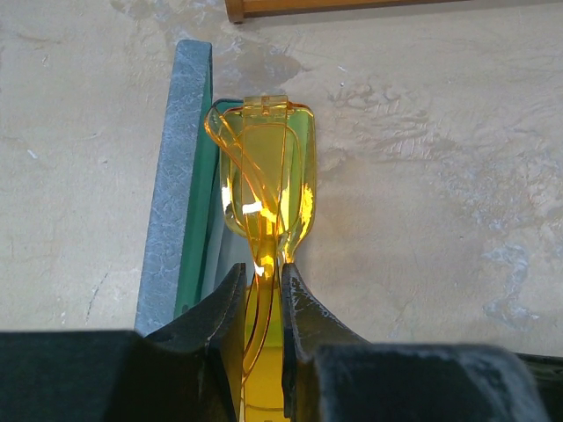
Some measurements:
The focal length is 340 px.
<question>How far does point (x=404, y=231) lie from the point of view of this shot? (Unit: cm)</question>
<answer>23.9cm</answer>
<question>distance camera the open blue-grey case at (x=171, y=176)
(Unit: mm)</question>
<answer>157mm</answer>
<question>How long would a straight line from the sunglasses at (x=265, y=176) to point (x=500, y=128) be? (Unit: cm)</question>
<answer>20.4cm</answer>
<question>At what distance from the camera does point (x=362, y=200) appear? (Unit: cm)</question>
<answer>24.2cm</answer>
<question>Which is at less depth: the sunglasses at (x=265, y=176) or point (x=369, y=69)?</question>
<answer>the sunglasses at (x=265, y=176)</answer>
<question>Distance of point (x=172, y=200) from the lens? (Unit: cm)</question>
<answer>15.6cm</answer>
